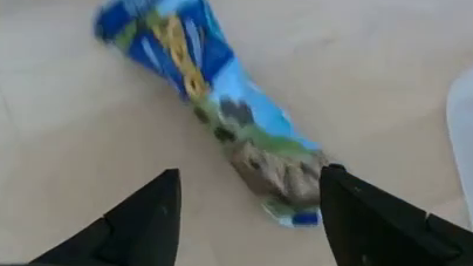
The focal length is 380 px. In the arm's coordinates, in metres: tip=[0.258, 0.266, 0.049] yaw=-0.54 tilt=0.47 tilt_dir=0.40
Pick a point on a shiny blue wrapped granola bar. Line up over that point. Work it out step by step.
Shiny blue wrapped granola bar: pixel (207, 88)
Spot straight below the gripper: (200, 160)
Offset right in the image ~ -0.005 m
Offset up in the image ~ 0.027 m
Image right, in the arm's axes = (cos(yaw), sin(yaw)) = (cos(-0.54), sin(-0.54)) = (0.858, -0.514)
Image up, in the arm's axes = (-sin(yaw), cos(yaw)) = (0.514, 0.858)
Move = offset right * image right + offset up * image up = -0.005 * (0.858, -0.514) + 0.027 * (0.514, 0.858) = (0.010, 0.026) m
Goal = tip + move = (0.258, 0.266) + (0.010, 0.026) = (0.268, 0.292) m
Length of the move = sqrt(0.010**2 + 0.026**2) = 0.028 m
Lined up before moving (within 0.02 m)? 0.028 >= 0.02, so no
